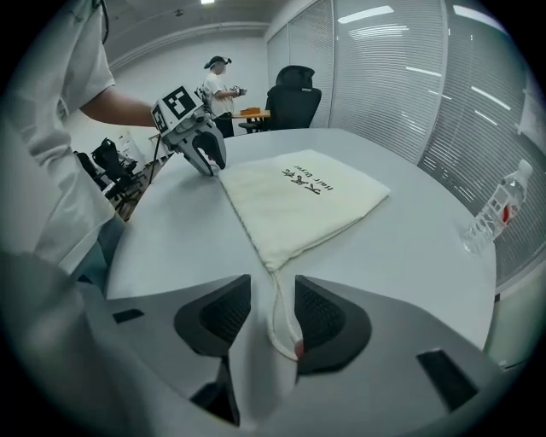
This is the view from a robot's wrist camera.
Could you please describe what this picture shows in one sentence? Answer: A gripper's view of a white table in an office, with a cream drawstring cloth bag lying on it, a clear plastic bottle to the right, a person holding another gripper on the left, and someone else standing in the background.
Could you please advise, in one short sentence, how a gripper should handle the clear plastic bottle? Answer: Grip it gently around the body so that the thin plastic isn't crushed.
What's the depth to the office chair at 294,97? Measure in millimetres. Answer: The camera is 700 millimetres from the office chair at 294,97.
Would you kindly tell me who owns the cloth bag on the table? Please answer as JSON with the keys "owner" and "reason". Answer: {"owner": null, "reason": "The photo can't show who owns the bag."}
